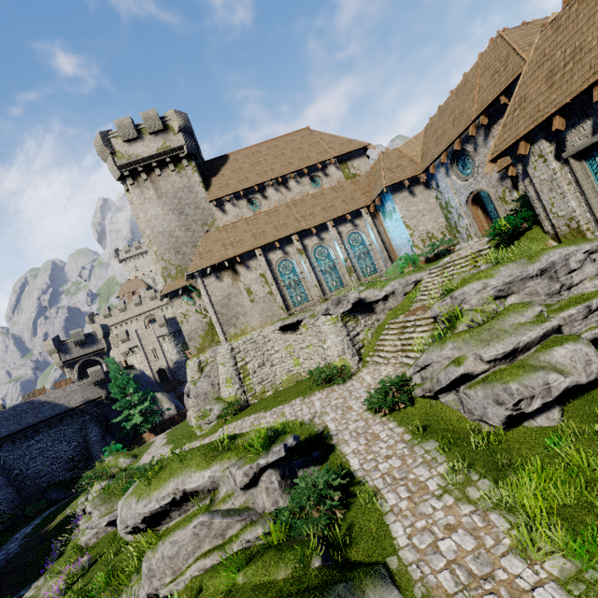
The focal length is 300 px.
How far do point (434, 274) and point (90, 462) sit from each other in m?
40.2

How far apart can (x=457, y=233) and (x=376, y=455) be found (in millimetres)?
17479

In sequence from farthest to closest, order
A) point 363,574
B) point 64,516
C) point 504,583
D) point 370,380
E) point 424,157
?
point 64,516 → point 424,157 → point 370,380 → point 363,574 → point 504,583

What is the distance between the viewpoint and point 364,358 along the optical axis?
56.1 feet

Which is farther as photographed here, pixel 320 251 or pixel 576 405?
pixel 320 251

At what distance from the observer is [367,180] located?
25422 mm

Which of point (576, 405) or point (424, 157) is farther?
point (424, 157)

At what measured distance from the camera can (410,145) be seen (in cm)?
2255

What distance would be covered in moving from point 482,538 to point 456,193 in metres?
19.2

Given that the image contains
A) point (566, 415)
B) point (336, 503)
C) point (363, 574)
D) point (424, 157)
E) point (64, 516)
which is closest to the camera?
point (363, 574)

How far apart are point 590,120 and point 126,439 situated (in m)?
42.7

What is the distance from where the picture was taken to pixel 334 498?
23.9 ft

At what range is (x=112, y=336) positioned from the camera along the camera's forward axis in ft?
189

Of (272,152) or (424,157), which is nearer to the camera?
(424,157)

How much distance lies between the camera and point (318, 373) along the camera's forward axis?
1617 centimetres

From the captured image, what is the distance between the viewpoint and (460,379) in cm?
877

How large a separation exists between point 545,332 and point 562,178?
20.2 feet

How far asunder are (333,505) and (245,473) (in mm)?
2464

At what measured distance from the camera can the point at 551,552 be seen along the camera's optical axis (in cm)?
472

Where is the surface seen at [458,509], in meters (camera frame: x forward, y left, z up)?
(6.06, -3.23, -4.27)

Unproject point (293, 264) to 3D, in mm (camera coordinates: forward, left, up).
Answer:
(23078, 397, 2632)

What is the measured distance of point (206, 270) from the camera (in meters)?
22.3

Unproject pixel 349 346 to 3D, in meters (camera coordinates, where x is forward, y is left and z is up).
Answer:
(16.95, -2.89, -2.68)
